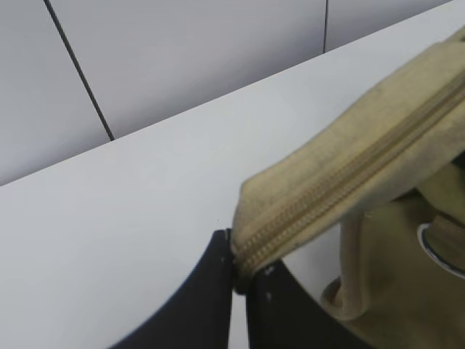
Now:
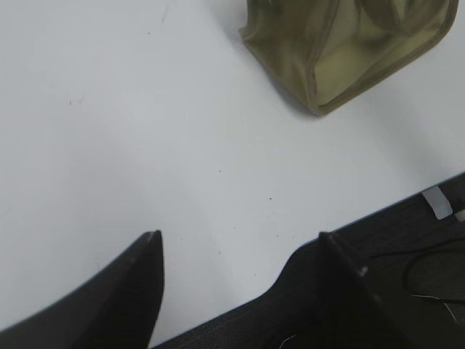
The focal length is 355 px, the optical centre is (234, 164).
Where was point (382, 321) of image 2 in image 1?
on the gripper
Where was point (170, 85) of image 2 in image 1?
out of view
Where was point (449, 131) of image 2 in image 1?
out of view
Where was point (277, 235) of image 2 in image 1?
out of view
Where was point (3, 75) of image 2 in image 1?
out of view
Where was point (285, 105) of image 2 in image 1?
out of view
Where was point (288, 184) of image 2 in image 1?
out of view
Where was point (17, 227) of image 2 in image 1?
out of view
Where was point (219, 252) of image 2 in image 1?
out of view
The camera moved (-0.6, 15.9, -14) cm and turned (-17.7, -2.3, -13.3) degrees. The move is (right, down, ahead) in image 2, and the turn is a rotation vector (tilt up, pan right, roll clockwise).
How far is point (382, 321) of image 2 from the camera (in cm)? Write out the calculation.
In image 1: it moves with the camera, so can't triangulate
Depth: about 7.1 cm
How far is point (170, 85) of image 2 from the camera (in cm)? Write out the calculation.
In image 1: out of view, so can't triangulate
Depth: about 39.0 cm
